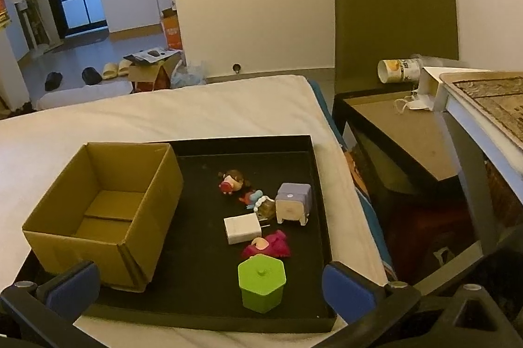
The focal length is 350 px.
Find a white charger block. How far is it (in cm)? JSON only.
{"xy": [242, 229], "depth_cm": 45.4}
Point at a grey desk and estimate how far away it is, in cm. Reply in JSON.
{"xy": [499, 151], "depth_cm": 21.6}
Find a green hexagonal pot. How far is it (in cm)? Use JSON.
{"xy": [261, 284], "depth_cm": 34.9}
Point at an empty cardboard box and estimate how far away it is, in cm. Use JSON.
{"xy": [107, 217], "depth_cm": 50.6}
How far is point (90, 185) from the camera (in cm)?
53.2
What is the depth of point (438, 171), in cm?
51.0
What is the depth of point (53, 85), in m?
2.156
